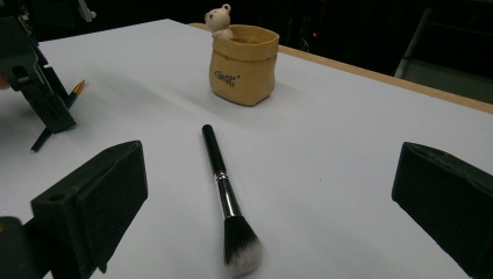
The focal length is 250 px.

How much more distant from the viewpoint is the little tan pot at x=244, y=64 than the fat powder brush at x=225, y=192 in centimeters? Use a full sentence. The additional distance from the camera to the little tan pot at x=244, y=64, beyond the fat powder brush at x=225, y=192, is 8.9cm.
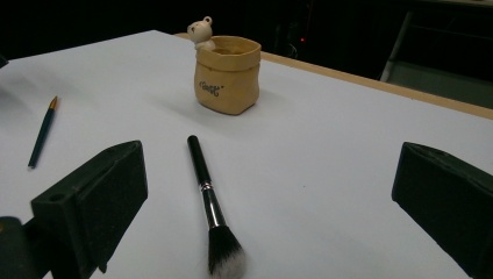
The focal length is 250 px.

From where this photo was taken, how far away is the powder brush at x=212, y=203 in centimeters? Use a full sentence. The distance from the camera to the powder brush at x=212, y=203 is 19.0cm.
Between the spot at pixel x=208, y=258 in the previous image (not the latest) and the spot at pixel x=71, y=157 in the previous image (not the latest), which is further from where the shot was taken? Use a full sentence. When the spot at pixel x=71, y=157 in the previous image (not the latest) and the spot at pixel x=208, y=258 in the previous image (not the latest) are compared by camera distance, the farther is the spot at pixel x=71, y=157 in the previous image (not the latest).
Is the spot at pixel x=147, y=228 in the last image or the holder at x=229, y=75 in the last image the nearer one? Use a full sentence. Of the spot at pixel x=147, y=228 in the last image and the holder at x=229, y=75 in the last image, nearest the camera position is the spot at pixel x=147, y=228 in the last image.
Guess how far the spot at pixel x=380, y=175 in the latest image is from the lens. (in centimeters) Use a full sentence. Judging by eye, the spot at pixel x=380, y=175 in the latest image is 23.5cm from the camera.
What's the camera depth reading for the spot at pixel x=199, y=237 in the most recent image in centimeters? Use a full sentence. The distance between the lens and the spot at pixel x=199, y=237 in the most recent image is 17.9cm.
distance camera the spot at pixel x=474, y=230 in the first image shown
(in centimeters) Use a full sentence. The spot at pixel x=474, y=230 in the first image shown appears at a camera distance of 6.4cm.
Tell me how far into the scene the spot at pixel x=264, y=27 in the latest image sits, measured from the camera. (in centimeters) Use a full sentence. Relative to the camera, the spot at pixel x=264, y=27 in the latest image sits at a depth of 154.7cm.
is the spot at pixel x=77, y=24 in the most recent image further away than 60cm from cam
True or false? true
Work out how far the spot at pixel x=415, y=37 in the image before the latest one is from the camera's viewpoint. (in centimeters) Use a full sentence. Relative to the camera, the spot at pixel x=415, y=37 in the image before the latest one sits at a depth of 134.2cm.
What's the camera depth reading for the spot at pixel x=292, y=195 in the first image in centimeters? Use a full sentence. In camera coordinates, the spot at pixel x=292, y=195 in the first image has a depth of 20.3cm.
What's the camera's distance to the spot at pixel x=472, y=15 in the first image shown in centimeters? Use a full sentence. Seen from the camera, the spot at pixel x=472, y=15 in the first image shown lies at a depth of 121.8cm.
